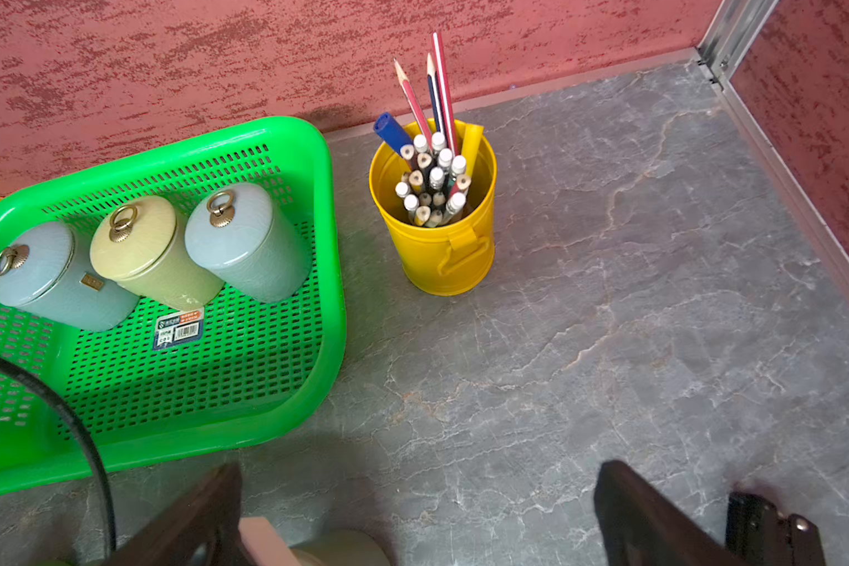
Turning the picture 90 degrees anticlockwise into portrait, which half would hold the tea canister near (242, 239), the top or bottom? bottom
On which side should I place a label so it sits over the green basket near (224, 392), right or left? left
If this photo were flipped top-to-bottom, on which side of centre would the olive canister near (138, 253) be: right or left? left
